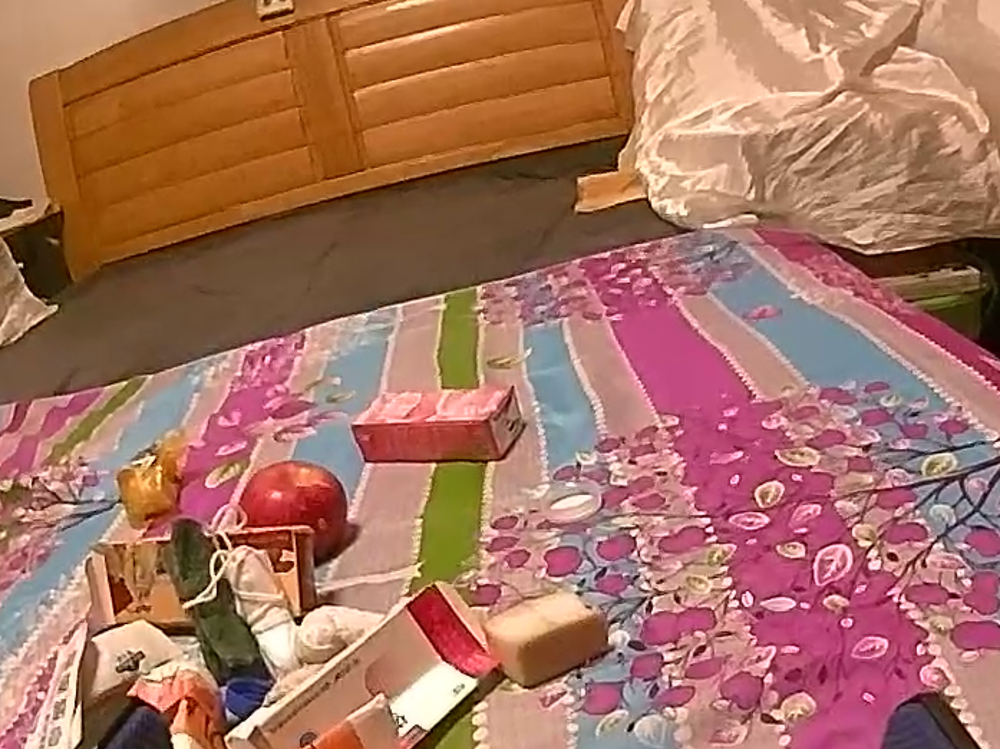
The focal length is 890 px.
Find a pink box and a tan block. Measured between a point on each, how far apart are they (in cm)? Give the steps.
Pink box: at (438, 424), depth ≈ 70.5 cm
Tan block: at (550, 636), depth ≈ 43.4 cm
Difference across the image ≈ 13.9 cm
Depth difference = 70.5 - 43.4 = 27.1 cm
Distance = sqrt(difference across the image^2 + depth difference^2) = sqrt(13.9^2 + 27.1^2) = 30.5 cm
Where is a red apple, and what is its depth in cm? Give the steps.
Pixel: (294, 500)
Edges: (246, 479), (351, 530)
Size in the image = sqrt((351 - 246)^2 + (530 - 479)^2) = 117 px
Actual size ≈ 8.2 cm
Distance from the camera = focal length * actual size / size in the image = 890 * 8.2 / 117 = 62.4 cm
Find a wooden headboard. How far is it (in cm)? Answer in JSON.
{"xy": [335, 83], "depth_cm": 191.6}
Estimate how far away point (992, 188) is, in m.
1.232
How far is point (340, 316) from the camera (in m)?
1.179
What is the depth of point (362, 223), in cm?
171.5
